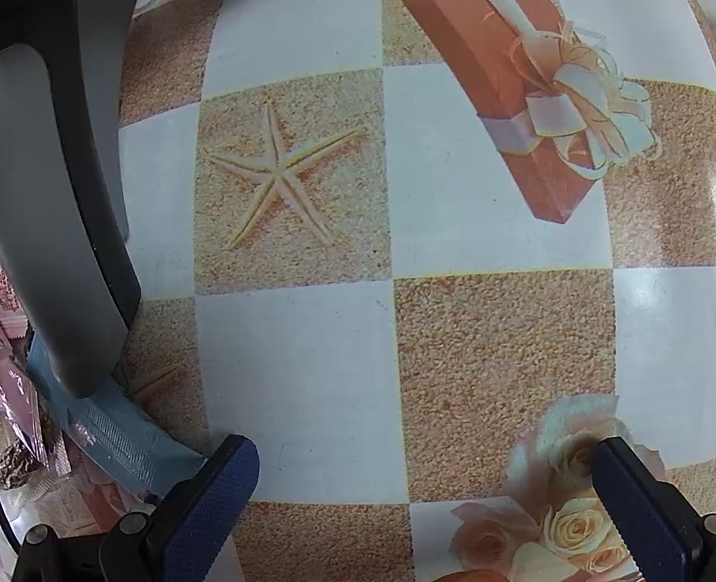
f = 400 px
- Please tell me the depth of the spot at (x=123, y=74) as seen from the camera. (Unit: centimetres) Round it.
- 13 cm.
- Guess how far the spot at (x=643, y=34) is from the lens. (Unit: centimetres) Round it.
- 10 cm.
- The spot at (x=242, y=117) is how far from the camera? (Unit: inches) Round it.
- 5 in.
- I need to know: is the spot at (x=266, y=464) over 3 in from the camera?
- Yes.
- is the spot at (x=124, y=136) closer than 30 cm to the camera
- Yes.
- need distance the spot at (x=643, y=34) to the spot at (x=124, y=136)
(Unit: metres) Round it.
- 0.20 m.
